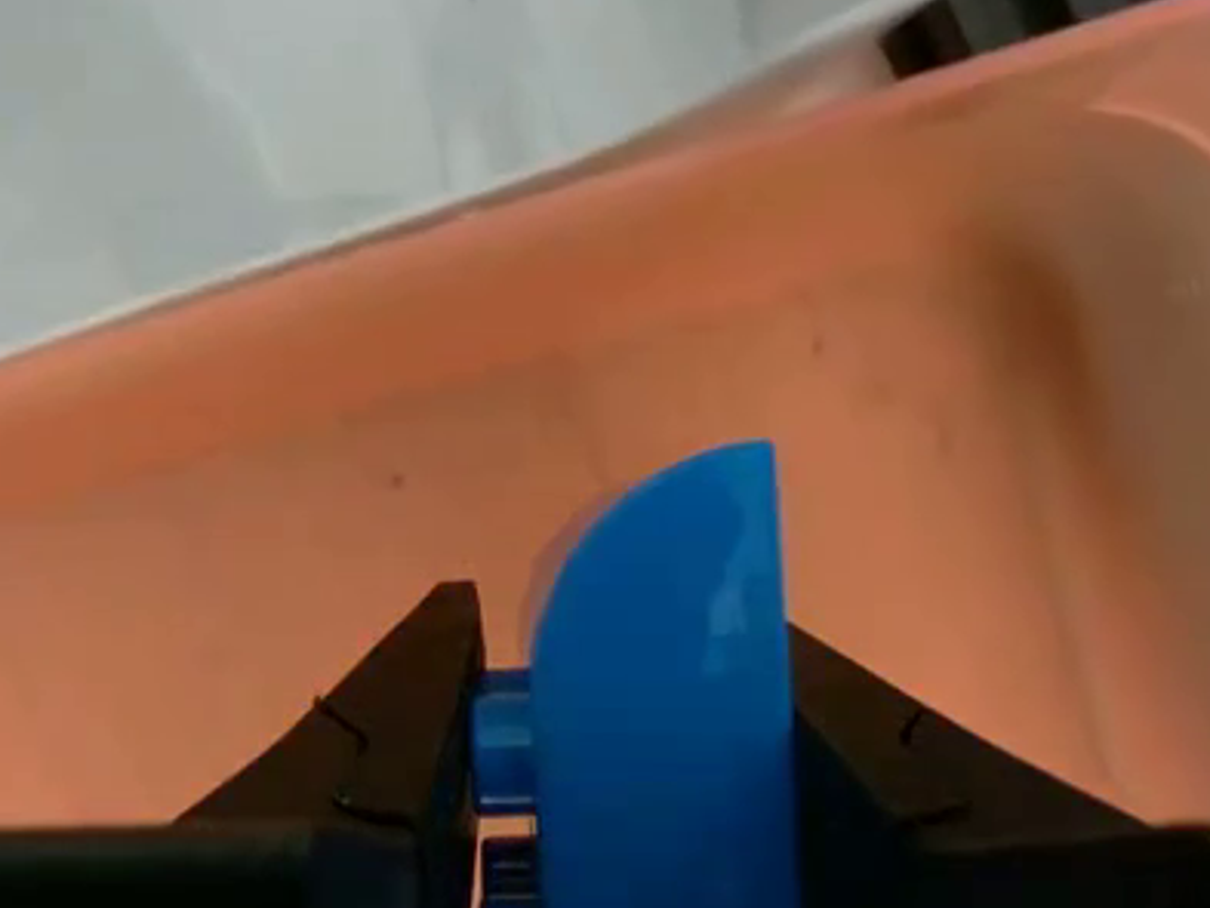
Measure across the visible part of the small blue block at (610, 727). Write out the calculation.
True size ≈ 2.4 cm
Opposite edges: (475, 732), (795, 721)
Size in pixels = sqrt((795 - 475)^2 + (732 - 721)^2) = 320 px
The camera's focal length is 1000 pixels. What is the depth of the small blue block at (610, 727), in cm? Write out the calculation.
Depth = focal length * true size / size in pixels = 1000 * 2.4 / 320 = 7.5 cm
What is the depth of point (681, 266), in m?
0.14
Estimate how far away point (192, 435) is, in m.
0.15
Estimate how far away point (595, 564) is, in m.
0.07
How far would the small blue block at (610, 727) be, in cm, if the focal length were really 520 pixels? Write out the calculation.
Depth = focal length * true size / size in pixels = 520 * 2.4 / 320 = 3.9 cm
